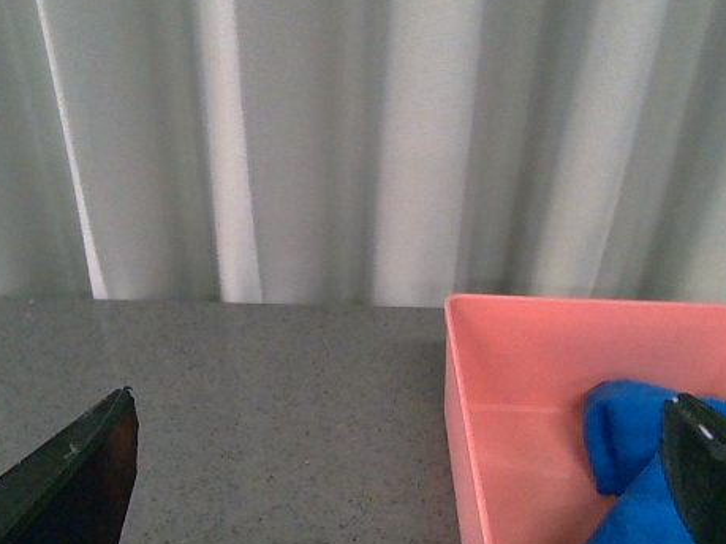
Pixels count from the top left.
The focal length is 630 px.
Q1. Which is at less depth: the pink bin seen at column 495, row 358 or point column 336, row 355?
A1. the pink bin seen at column 495, row 358

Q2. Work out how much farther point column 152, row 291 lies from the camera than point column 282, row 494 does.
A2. approx. 0.237 meters

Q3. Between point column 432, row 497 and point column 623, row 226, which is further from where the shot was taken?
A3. point column 623, row 226

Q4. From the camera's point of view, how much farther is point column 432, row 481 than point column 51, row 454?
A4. approx. 0.382 meters

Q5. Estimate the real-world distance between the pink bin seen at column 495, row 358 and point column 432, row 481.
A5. approx. 0.115 meters

